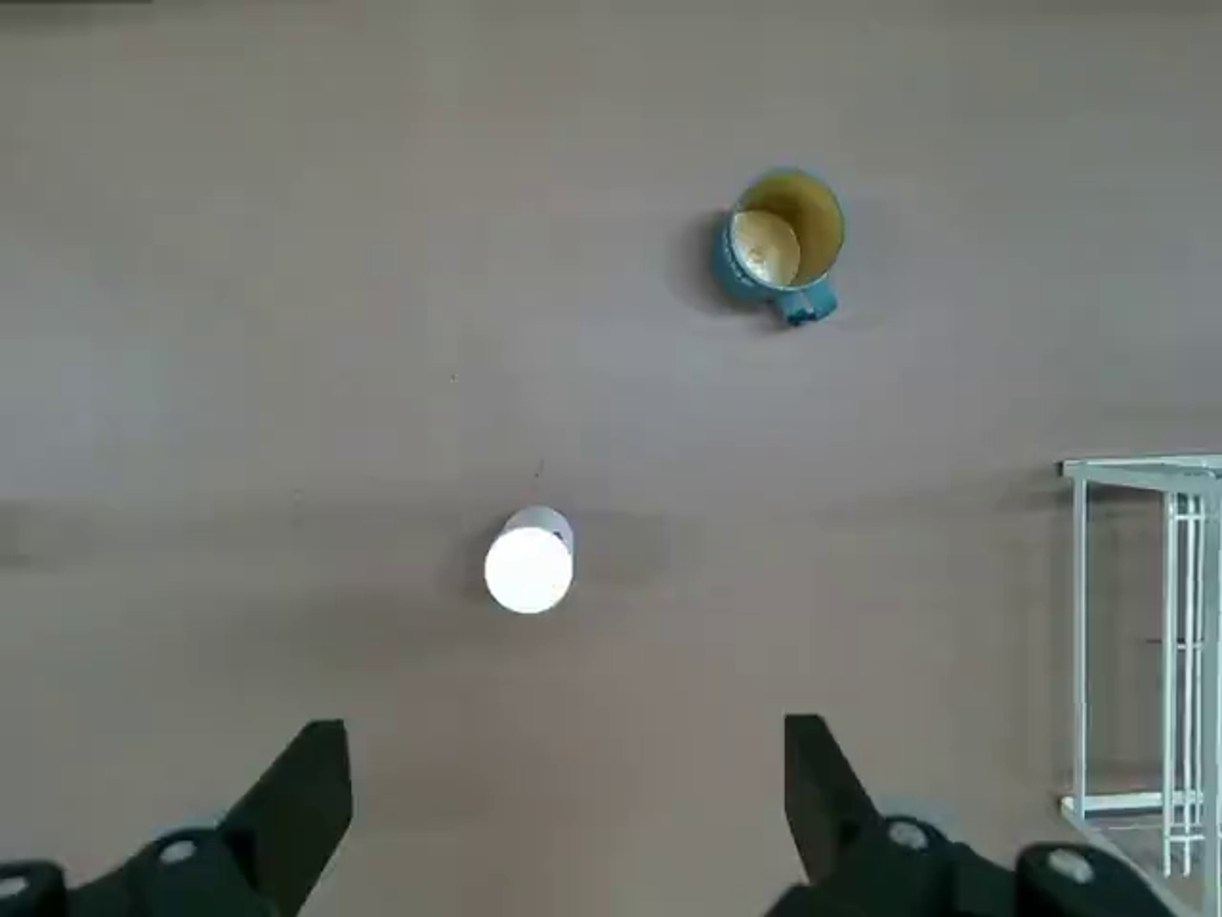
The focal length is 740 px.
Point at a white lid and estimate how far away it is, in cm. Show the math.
Location: (529, 570)
Opposite edges: (485, 570), (571, 570)
Apparent size = 571 - 485 = 86 px
Actual size ≈ 5.7 cm
Depth = focal length × actual size / apparent size = 740 × 5.7 / 86 = 49.0 cm
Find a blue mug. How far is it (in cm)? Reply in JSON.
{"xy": [774, 245], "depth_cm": 58.1}
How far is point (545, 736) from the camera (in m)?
0.61
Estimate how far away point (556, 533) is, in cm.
50.1
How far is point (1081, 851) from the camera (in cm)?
9.0
